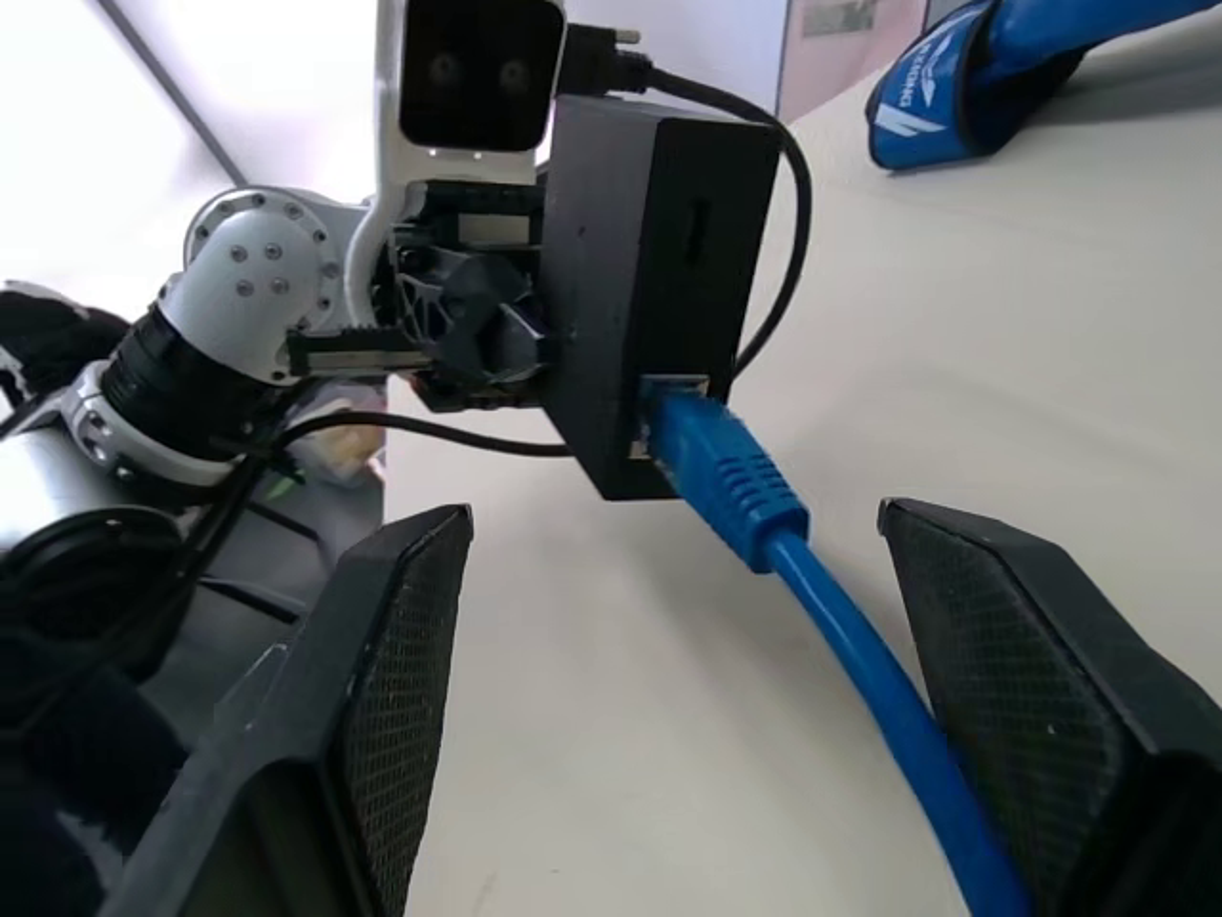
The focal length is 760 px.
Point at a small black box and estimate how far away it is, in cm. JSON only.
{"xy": [659, 191], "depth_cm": 11.6}
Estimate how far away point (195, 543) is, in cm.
31.9
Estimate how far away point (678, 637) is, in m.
0.273
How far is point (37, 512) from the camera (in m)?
0.272
